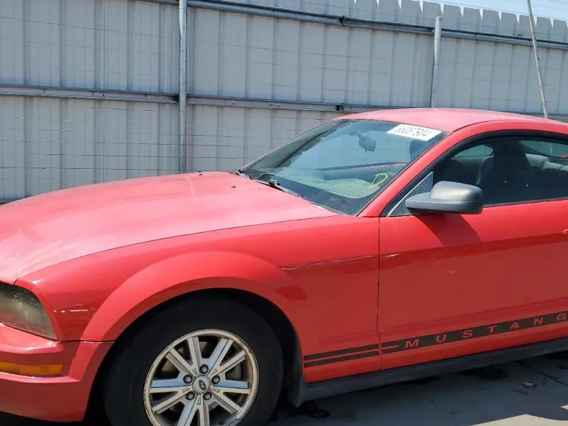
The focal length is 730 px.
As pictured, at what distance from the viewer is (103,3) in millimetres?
7526

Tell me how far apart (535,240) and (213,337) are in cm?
180

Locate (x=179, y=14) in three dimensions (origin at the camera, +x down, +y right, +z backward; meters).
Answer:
(-2.08, -1.09, -7.75)

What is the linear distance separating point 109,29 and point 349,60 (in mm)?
2833

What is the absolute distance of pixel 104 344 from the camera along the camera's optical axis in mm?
2942

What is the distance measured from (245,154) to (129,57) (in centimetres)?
164

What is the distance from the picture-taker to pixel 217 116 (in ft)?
26.8

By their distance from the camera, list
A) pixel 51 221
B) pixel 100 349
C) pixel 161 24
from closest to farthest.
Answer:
pixel 100 349, pixel 51 221, pixel 161 24

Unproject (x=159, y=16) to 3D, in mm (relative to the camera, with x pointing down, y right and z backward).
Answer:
(-2049, -1292, -7746)

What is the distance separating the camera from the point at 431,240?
3491mm

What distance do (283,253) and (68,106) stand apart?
4.97 metres

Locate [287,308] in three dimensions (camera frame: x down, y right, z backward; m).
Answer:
(0.42, 0.02, -3.22)

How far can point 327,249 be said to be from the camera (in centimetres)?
330

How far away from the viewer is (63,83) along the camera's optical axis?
7.47 meters

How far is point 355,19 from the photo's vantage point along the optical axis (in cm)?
865

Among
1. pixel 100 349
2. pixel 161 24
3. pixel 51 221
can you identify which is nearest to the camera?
pixel 100 349

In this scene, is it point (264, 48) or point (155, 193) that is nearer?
point (155, 193)

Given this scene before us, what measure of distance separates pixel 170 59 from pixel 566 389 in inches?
213

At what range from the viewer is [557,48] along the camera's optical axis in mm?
10234

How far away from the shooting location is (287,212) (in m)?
3.48

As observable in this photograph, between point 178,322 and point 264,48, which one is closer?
point 178,322

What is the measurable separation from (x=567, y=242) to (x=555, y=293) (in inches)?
11.4

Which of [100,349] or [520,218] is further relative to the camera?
[520,218]
